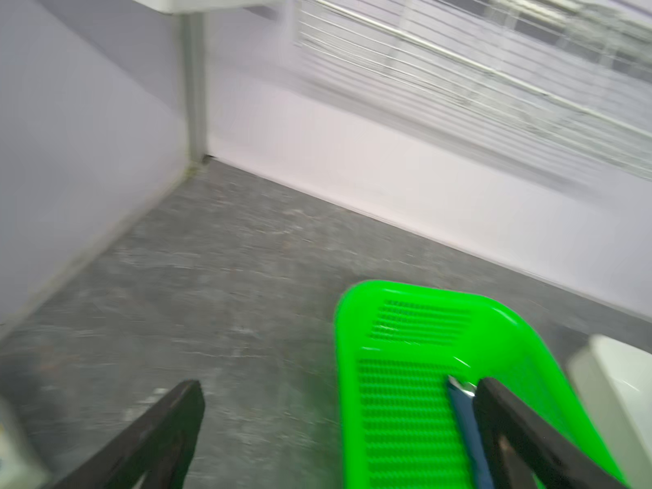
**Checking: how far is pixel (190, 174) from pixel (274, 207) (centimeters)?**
17.7

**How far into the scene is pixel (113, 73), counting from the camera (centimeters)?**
37.0

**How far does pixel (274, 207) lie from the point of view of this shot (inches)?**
20.9

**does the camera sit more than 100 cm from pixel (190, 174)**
No

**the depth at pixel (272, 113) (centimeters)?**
54.1

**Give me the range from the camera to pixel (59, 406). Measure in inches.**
10.4

